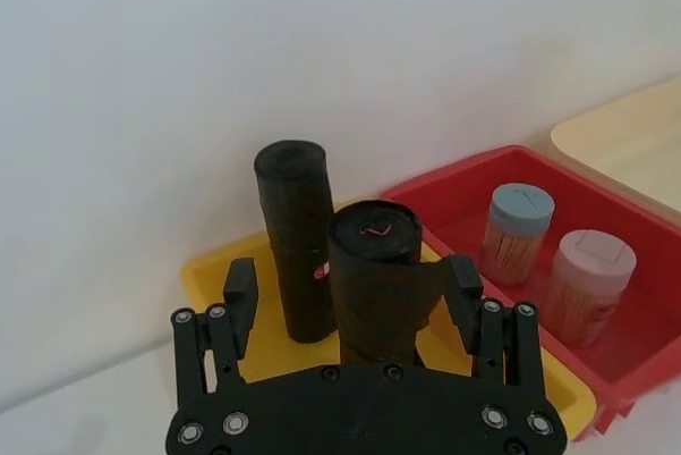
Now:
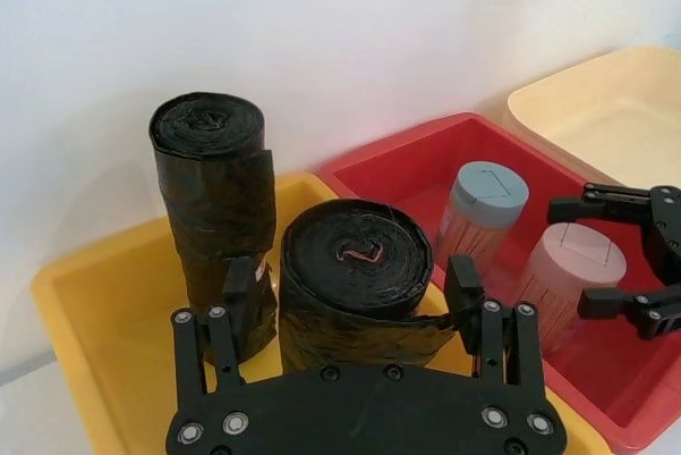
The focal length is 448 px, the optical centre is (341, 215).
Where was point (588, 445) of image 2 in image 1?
[576, 393]
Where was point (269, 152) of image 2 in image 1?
[328, 176]
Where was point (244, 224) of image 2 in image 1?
[313, 224]
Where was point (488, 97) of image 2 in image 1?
[537, 131]
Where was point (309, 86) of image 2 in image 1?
[368, 131]
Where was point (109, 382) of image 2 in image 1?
hidden
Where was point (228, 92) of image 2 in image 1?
[304, 138]
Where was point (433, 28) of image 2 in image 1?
[469, 79]
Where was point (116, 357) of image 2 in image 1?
hidden
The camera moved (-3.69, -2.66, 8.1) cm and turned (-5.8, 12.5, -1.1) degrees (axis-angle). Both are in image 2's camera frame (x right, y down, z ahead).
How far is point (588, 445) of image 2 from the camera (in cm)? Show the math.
Match in image 1: (576, 393)
Lens distortion: small
With the camera's turn undone = (576, 393) rotated by (5.8, -12.5, 1.1) degrees = (455, 333)
Shift in x = 455 - 588 = -133 px
Pixels from centre = 455 - 341 = 114 px
Depth = (focal length * move right - pixels from centre * move ahead) / shift = (448 * (-3.69) - 114 * 8.1) / (-133) = (-1653.12 - 923.4) / (-133) = -2576.52 / (-133) = 19.4 cm
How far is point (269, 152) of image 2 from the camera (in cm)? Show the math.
Match in image 1: (328, 176)
Lens distortion: small
With the camera's turn undone = (328, 176) rotated by (5.8, -12.5, 1.1) degrees = (228, 126)
Shift in x = 228 - 269 = -41 px
Pixels from centre = 228 - 341 = -113 px
Depth = (focal length * move right - pixels from centre * move ahead) / shift = (448 * (-3.69) - (-113) * 8.1) / (-41) = (-1653.12 - (-915.3)) / (-41) = -737.82 / (-41) = 18.0 cm
